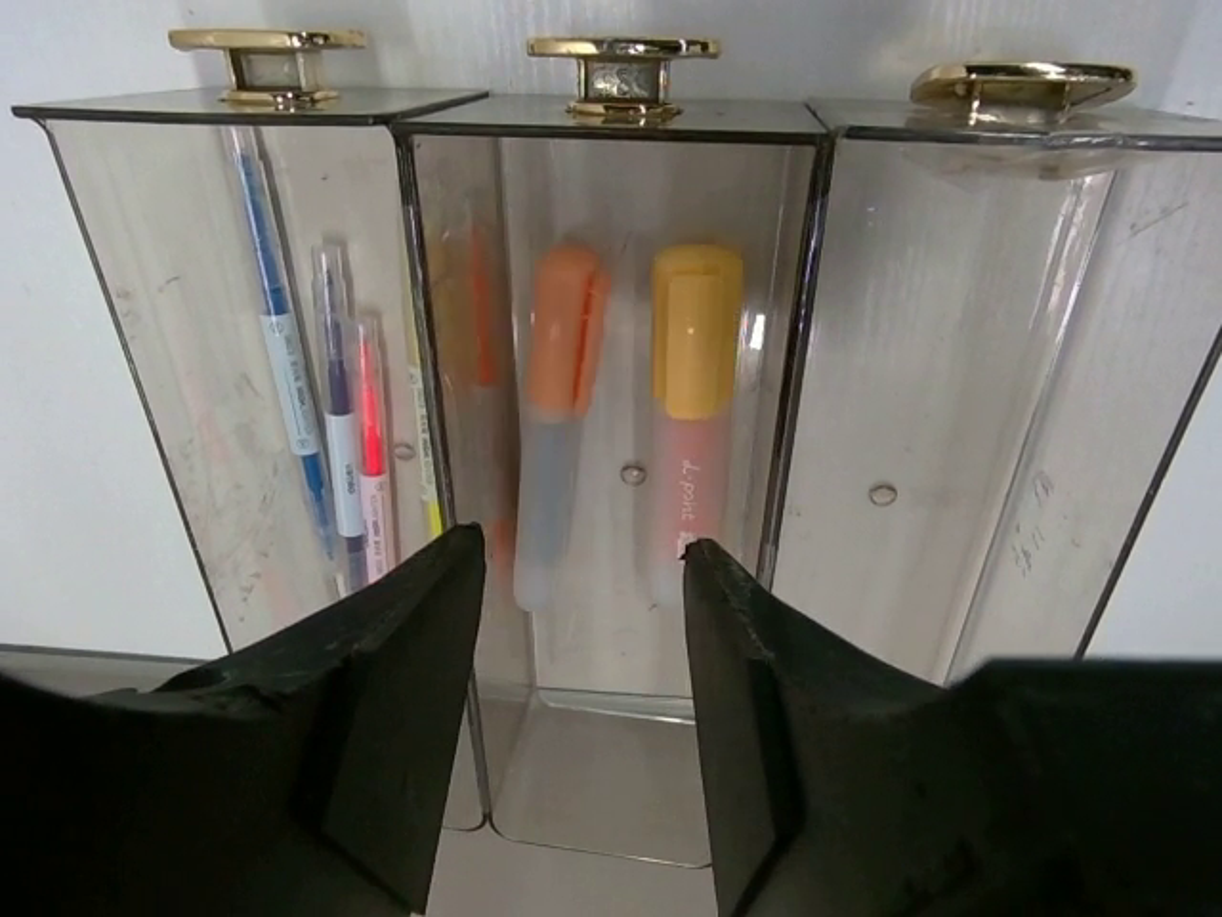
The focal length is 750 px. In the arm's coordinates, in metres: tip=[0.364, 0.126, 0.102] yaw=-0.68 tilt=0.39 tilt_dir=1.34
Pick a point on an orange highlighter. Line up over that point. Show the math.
Orange highlighter: at (560, 381)
Going straight down, the gripper lands at: (646, 373)
Error right in the picture ≈ -0.023 m
Error up in the picture ≈ 0.002 m
Picture right, in the arm's axes = (cos(yaw), sin(yaw)) = (cos(-0.68), sin(-0.68)) = (0.778, -0.629)
Picture up, in the arm's axes = (-sin(yaw), cos(yaw)) = (0.629, 0.778)
Move = error right × picture right + error up × picture up = -0.023 × (0.778, -0.629) + 0.002 × (0.629, 0.778) = (-0.017, 0.016) m
Target = tip + move = (0.364, 0.126) + (-0.017, 0.016) = (0.347, 0.142) m
Distance to move = √((-0.017)² + 0.016²) = 0.023 m
Lined up before the move (within 0.02 m)? 0.023 ≥ 0.02, so no
